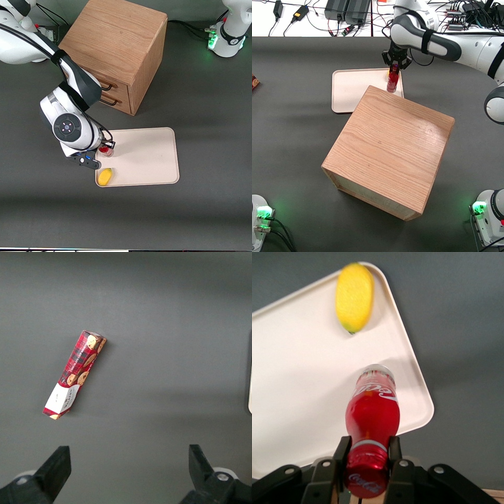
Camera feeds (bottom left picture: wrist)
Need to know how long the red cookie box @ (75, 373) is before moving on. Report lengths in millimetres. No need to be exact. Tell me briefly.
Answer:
The longest measurement of the red cookie box @ (75, 373) is around 228 mm.
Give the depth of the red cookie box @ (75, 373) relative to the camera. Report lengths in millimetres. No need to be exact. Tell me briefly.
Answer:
The red cookie box @ (75, 373) lies at roughly 473 mm from the camera.
